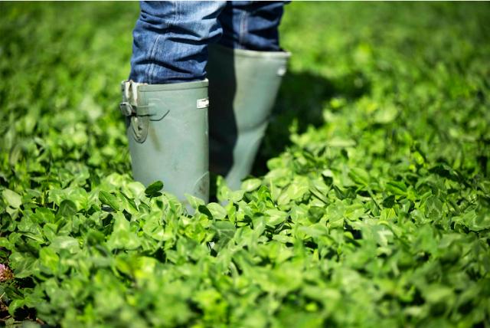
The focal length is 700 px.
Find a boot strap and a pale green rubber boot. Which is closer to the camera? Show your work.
Boot strap: at (138, 110), depth ≈ 115.7 cm
Pale green rubber boot: at (240, 106), depth ≈ 138.6 cm
Compare the depths: 115.7 < 138.6
Closer: boot strap
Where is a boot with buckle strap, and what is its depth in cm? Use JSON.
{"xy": [168, 135], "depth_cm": 117.8}
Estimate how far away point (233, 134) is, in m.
1.408
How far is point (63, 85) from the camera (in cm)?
187.2
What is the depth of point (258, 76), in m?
1.353
